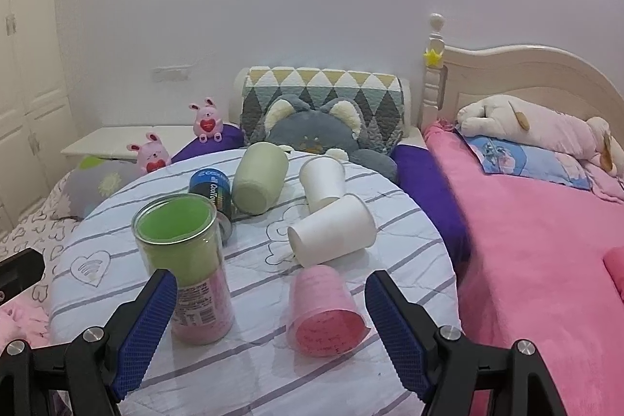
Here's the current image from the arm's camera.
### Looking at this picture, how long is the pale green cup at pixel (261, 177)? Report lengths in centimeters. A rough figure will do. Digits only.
12

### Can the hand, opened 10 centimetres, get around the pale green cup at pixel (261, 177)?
yes

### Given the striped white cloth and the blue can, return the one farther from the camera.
blue can

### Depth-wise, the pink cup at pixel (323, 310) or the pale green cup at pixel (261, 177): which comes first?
pink cup

